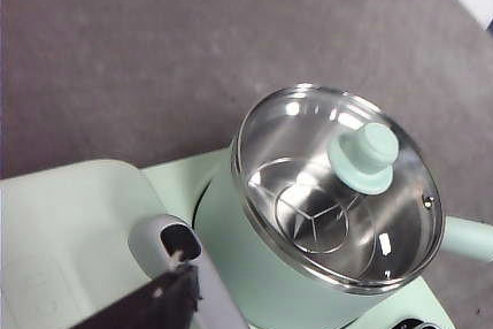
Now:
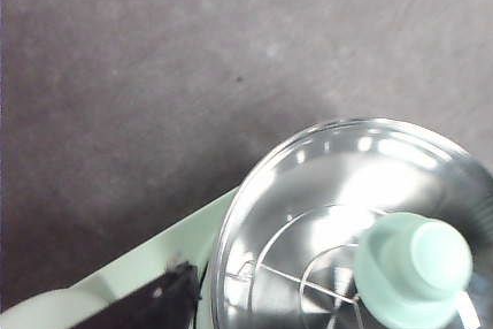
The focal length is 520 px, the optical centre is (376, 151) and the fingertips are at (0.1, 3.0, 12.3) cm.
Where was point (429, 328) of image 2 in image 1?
[373, 190]
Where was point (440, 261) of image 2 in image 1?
[382, 143]
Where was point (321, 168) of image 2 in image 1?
[302, 127]
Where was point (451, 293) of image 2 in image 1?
[388, 163]
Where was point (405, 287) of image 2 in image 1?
[360, 161]
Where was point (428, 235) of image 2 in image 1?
[376, 130]
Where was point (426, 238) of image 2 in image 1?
[374, 131]
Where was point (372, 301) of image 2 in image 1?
[342, 171]
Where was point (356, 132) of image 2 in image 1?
[329, 102]
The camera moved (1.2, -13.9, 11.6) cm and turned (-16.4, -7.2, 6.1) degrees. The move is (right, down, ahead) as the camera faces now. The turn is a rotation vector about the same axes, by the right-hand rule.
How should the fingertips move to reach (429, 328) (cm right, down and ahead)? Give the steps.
In image 1: (373, 190)
Lens distortion: small
Corrected for the turn = (373, 190) rotated by (16.4, 7.2, -6.1) degrees = (436, 36)
Shift in y = 36 - 328 = -292 px
Pixels from centre = 36 - 151 = -115 px
Depth = (focal length * move down - pixels from centre * move ahead) / shift = (520 * (-13.9) - (-115) * 11.6) / (-292) = (-7228 - (-1334)) / (-292) = -5894 / (-292) = 20.2 cm
Right of the camera = (x - centre x) * depth / focal length = (429 - 376) * 20.2 / 520 = 2.1 cm
Down from the camera = (y - centre y) * depth / focal length = (328 - 151) * 20.2 / 520 = 6.9 cm
Offset = (right, down, depth) - fingertips = (2.1, 6.9, 20.2) - (0.1, 3.0, 12.3) = (2.0, 3.9, 7.9) cm
If I closed now, would that point be between the fingertips? no
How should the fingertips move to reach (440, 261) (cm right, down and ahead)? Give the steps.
In image 1: (382, 143)
Lens distortion: small
Corrected for the turn = (382, 143) rotated by (16.4, 7.2, -6.1) degrees = (441, -16)
Shift in y = -16 - 261 = -277 px
Pixels from centre = -16 - 151 = -167 px
Depth = (focal length * move down - pixels from centre * move ahead) / shift = (520 * (-13.9) - (-167) * 11.6) / (-277) = (-7228 - (-1937.2)) / (-277) = -5290.8 / (-277) = 19.1 cm
Right of the camera = (x - centre x) * depth / focal length = (440 - 376) * 19.1 / 520 = 2.4 cm
Down from the camera = (y - centre y) * depth / focal length = (261 - 151) * 19.1 / 520 = 4.0 cm
Offset = (right, down, depth) - fingertips = (2.4, 4.0, 19.1) - (0.1, 3.0, 12.3) = (2.3, 1.0, 6.8) cm
If I closed now, would that point be between the fingertips? no
